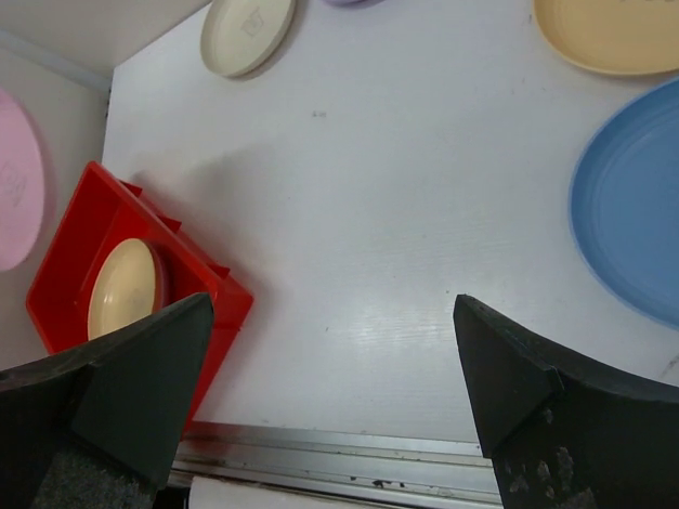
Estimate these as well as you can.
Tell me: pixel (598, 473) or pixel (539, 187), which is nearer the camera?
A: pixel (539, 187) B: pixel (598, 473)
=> B
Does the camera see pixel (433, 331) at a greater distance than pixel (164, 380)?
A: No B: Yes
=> B
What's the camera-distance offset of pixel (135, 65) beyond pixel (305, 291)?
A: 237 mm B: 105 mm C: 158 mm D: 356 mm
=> D
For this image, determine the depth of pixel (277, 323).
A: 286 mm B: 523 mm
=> B
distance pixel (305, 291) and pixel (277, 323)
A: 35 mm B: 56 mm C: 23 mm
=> B
